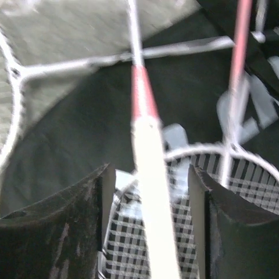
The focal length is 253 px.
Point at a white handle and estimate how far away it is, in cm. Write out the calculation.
Location: (154, 192)
Endpoints: (141, 201), (169, 197)
Size in pixels = sqrt((169 - 141)**2 + (201 - 197)**2) = 28 px
Real size ~ 2.4 cm
Depth = focal length * real size / size in pixels = 253 * 2.4 / 28 = 21.7 cm
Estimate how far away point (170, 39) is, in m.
0.228
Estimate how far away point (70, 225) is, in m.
0.075
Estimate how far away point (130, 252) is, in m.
0.246
